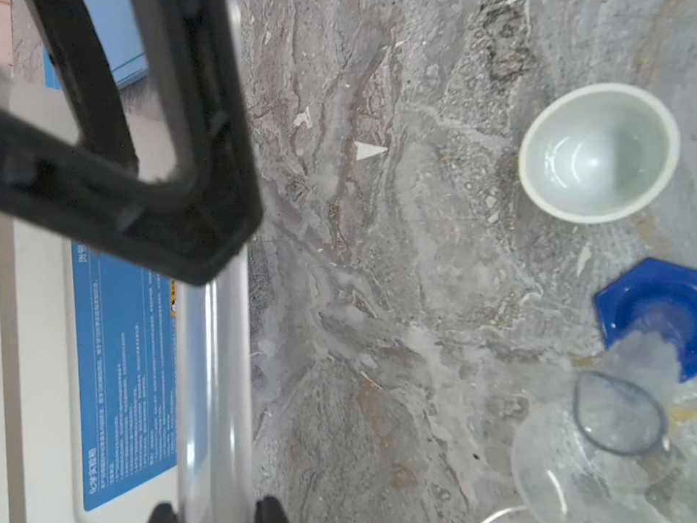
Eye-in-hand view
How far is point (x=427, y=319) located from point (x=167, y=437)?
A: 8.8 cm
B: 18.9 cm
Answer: B
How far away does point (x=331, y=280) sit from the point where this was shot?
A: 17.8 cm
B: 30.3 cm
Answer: B
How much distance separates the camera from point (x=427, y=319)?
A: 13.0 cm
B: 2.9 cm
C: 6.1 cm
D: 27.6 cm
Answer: D
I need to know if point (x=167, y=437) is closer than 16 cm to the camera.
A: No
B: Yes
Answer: A
